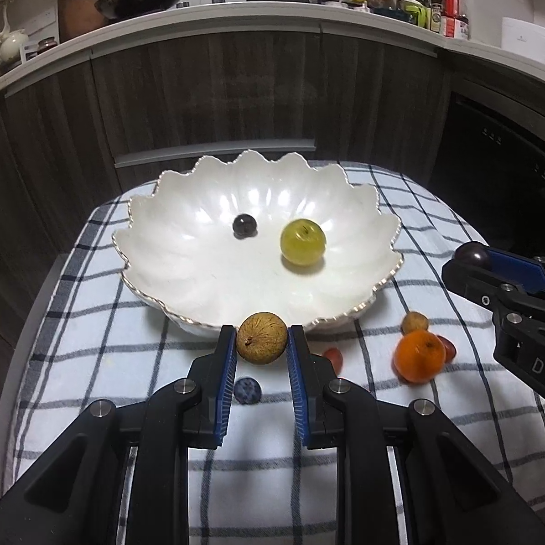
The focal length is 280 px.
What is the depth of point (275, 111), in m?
0.668
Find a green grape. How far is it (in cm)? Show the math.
Pixel: (301, 239)
Edges: (303, 219), (303, 266)
Apparent size = 266 - 219 = 47 px
Physical size: about 4.7 cm
Depth = focal length * physical size / apparent size = 280 * 4.7 / 47 = 28.0 cm
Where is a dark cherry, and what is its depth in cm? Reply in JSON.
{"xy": [473, 253], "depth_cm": 12.7}
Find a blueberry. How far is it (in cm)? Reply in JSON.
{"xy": [247, 391], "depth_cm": 19.7}
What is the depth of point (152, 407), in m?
0.064
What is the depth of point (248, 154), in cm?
37.4
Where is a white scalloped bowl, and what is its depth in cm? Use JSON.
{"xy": [187, 266], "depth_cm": 30.2}
